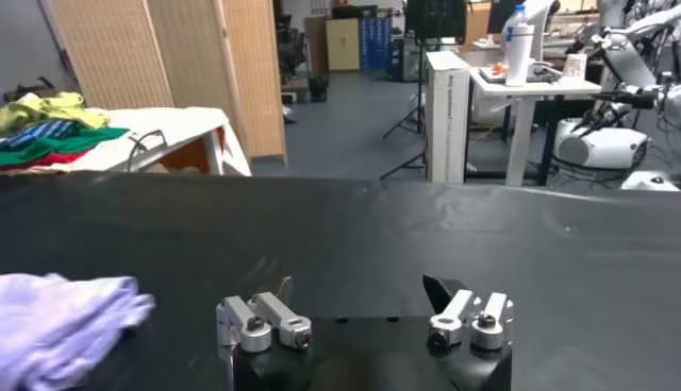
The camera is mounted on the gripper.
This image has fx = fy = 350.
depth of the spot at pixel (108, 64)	216 centimeters
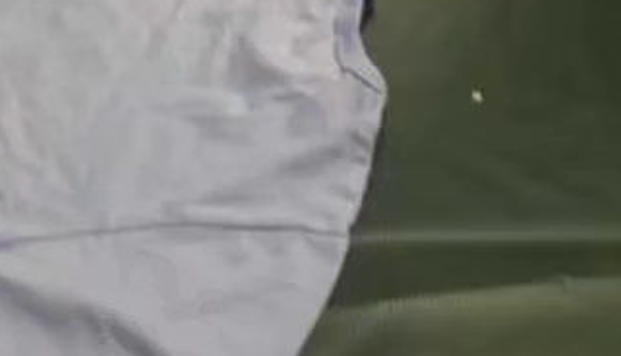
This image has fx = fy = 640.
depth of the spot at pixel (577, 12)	38 centimeters
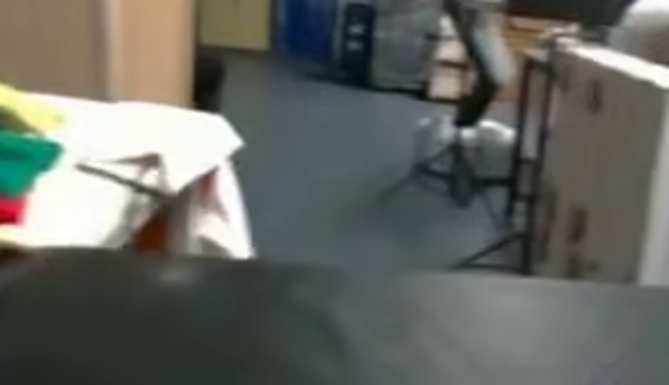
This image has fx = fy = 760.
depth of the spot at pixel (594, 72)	164 centimeters
